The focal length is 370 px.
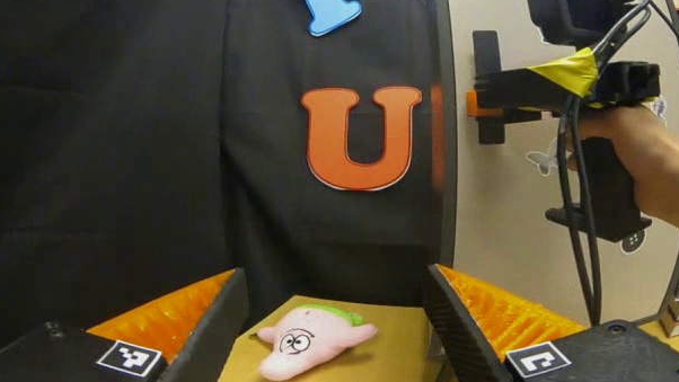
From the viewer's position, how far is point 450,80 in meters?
0.372

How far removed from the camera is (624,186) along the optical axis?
18.0 cm

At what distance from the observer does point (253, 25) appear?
2.865ft

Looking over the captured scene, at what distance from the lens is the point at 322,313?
60.7 centimetres

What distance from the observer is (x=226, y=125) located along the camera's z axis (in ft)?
3.009

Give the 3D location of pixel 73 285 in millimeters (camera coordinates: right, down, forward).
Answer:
(-565, 275, 606)

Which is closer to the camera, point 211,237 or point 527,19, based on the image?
point 527,19

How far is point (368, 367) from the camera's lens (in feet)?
1.945

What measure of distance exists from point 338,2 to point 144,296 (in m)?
0.995

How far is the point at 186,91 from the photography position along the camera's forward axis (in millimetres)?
795

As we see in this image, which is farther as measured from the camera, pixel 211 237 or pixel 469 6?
pixel 211 237

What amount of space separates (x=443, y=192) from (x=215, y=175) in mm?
672

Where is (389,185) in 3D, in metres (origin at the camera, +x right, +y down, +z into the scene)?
(0.118, -0.013, 0.845)

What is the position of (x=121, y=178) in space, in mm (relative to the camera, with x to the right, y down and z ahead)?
(-474, -5, 688)

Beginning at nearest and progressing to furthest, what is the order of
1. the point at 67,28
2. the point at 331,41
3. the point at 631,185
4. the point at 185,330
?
the point at 185,330 < the point at 631,185 < the point at 67,28 < the point at 331,41

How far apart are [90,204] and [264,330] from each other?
455 millimetres

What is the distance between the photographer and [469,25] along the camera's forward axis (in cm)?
35.8

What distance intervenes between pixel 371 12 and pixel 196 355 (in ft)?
3.070

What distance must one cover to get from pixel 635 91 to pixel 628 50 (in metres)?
0.260

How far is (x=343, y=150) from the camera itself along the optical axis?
34.05 inches

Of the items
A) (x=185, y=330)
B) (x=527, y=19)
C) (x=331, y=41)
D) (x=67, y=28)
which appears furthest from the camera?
(x=331, y=41)

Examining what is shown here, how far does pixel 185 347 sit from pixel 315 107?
83.0 cm
